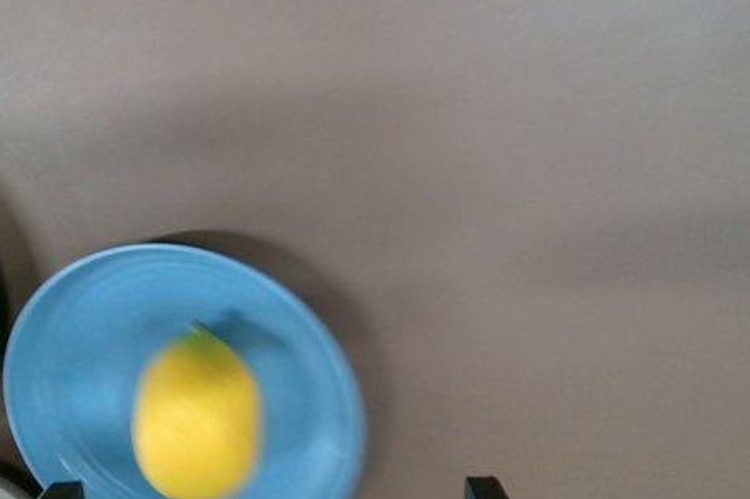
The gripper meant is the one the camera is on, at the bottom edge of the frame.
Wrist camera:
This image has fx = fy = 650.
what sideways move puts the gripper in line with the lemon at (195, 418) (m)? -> Left: 0.049 m
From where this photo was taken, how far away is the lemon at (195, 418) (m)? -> Roughly 0.314 m
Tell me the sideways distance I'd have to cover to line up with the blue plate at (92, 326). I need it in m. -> Left: 0.115 m
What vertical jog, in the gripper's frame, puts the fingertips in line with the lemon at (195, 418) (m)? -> Down: 0.038 m
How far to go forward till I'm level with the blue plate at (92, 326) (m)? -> Roughly 0.198 m
